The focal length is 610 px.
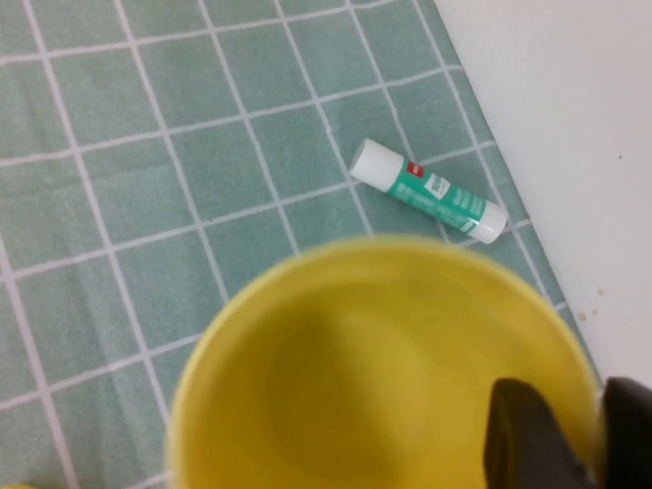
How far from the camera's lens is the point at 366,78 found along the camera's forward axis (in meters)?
0.402

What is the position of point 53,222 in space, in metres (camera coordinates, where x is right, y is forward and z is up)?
(-0.136, 0.319, 0.016)

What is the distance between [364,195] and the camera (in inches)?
14.87

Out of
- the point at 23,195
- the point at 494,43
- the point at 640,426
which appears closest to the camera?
the point at 640,426

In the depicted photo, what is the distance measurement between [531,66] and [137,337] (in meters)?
0.283

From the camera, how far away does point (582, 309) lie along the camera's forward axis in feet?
1.311

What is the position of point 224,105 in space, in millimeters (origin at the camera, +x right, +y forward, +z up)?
(-55, 365, 88)

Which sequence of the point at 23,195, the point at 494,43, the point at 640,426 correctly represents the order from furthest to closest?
the point at 494,43, the point at 23,195, the point at 640,426

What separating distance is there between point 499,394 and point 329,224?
0.263m

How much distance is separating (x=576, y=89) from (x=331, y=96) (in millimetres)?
144

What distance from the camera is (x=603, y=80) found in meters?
0.339

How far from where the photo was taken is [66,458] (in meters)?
0.293

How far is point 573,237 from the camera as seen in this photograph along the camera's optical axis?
1.281ft

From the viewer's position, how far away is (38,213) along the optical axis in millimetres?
318

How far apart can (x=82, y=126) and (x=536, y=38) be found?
26.9cm

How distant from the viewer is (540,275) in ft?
1.331

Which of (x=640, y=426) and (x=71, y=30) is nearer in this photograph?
(x=640, y=426)

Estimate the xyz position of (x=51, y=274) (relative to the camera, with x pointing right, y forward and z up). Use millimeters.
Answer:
(-134, 312, -10)

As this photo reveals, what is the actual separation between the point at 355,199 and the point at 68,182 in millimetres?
161

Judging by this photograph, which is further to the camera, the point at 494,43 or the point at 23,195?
the point at 494,43

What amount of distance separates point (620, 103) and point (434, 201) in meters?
0.111

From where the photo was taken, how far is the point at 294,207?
0.361 meters
